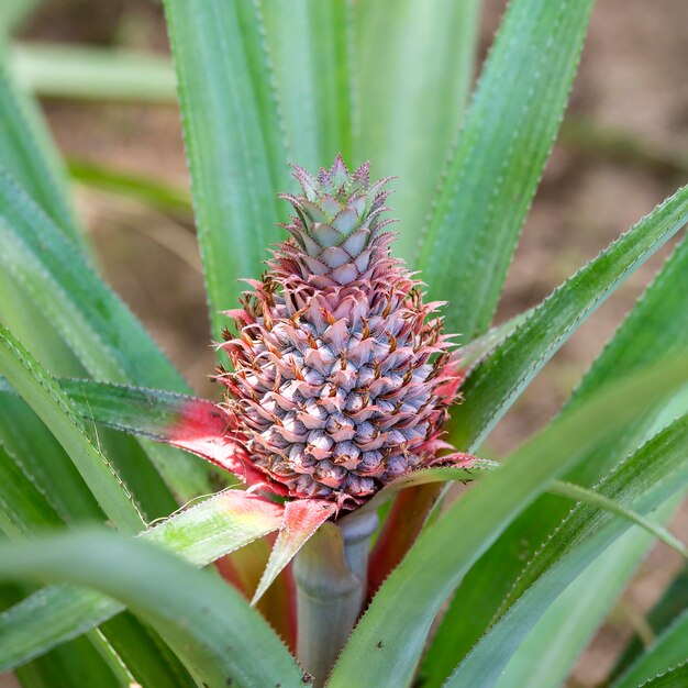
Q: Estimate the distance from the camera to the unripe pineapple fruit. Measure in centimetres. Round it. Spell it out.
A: Fifty centimetres
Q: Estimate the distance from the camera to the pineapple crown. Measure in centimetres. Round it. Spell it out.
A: Forty-nine centimetres
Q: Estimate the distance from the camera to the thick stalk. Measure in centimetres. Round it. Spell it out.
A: Fifty-four centimetres
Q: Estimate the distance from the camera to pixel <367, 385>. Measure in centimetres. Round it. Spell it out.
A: Fifty centimetres
